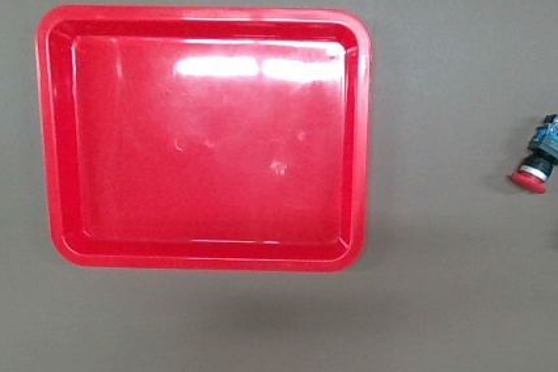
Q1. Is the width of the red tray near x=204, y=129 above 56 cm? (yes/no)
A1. No

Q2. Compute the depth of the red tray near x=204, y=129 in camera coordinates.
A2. I'd estimate 539 mm.

